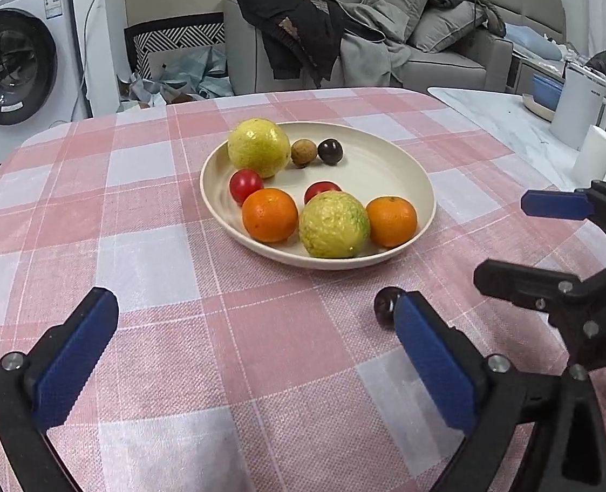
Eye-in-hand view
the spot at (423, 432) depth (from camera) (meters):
0.153
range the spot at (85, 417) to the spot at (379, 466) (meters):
0.154
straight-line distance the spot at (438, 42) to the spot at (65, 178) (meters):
1.707
